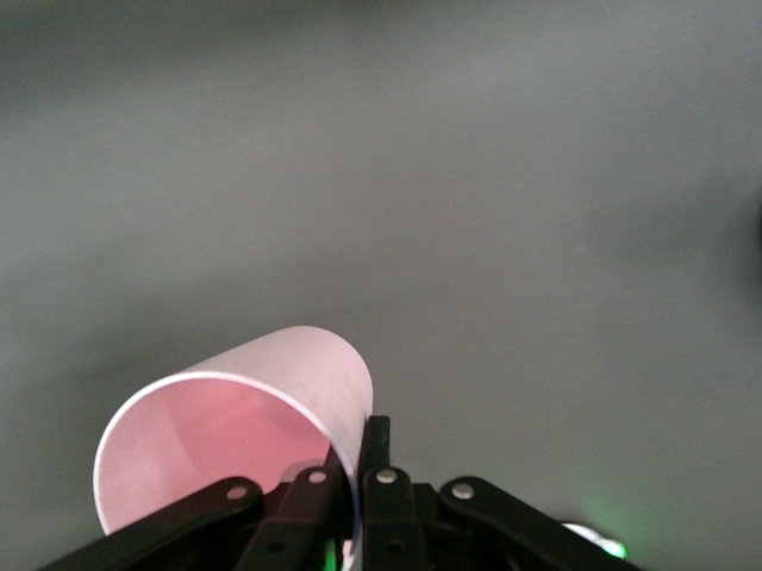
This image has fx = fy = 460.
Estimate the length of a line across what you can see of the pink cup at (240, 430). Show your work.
Actual size ≈ 7.5 cm
Endpoints: (109, 425), (361, 436)
Apparent size = √((361 - 109)² + (436 - 425)²) = 252 px
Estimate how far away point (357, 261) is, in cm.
56.1
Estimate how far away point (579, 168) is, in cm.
51.7
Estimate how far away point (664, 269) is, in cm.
55.6
